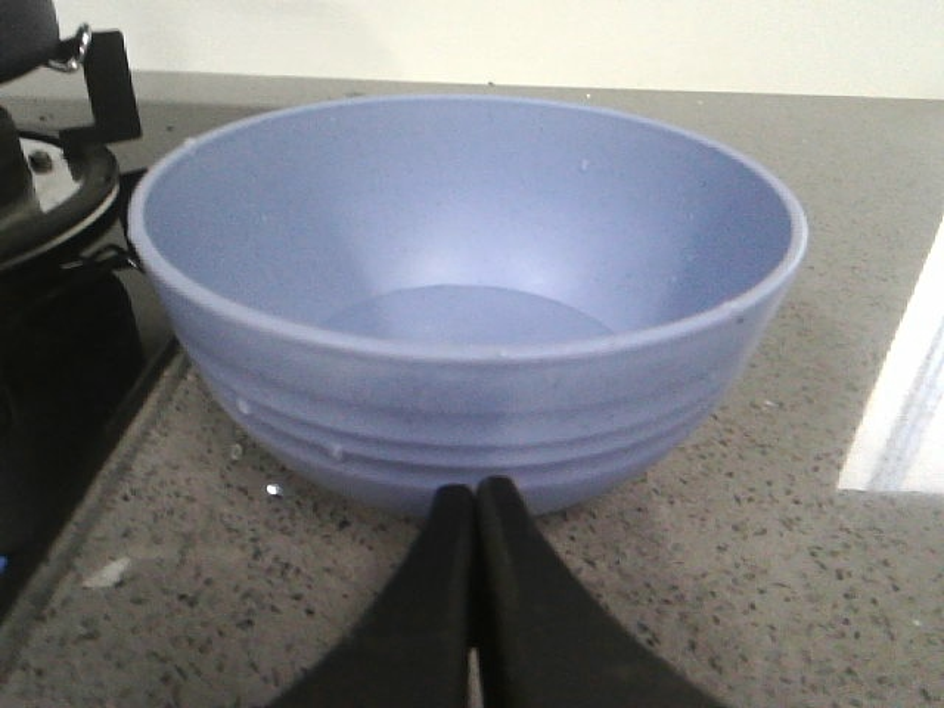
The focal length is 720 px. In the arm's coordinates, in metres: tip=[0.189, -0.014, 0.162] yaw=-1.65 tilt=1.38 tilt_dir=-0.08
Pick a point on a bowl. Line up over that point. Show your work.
Bowl: at (428, 291)
Going straight down, the gripper lands at: (477, 701)
Offset right in the picture ≈ -0.015 m
Offset up in the picture ≈ 0.138 m
Picture right, in the arm's axes = (cos(yaw), sin(yaw)) = (cos(-1.65), sin(-1.65)) = (-0.079, -0.997)
Picture up, in the arm's axes = (-sin(yaw), cos(yaw)) = (0.997, -0.079)
Move = offset right · picture right + offset up · picture up = -0.015 · (-0.079, -0.997) + 0.138 · (0.997, -0.079) = (0.139, 0.004) m
New position = tip + move = (0.189, -0.014) + (0.139, 0.004) = (0.328, -0.010) m
Distance to move = √(0.139² + 0.004²) = 0.139 m
Lined up before the move (within 0.02 m)? 0.139 ≥ 0.02, so no
